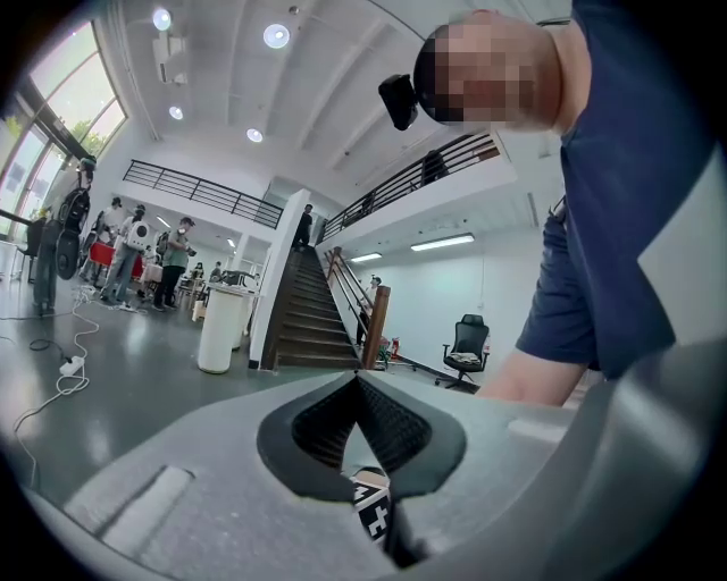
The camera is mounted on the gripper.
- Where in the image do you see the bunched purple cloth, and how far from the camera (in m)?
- I can't tell, because I don't see any bunched purple cloth.
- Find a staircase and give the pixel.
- (x=309, y=323)
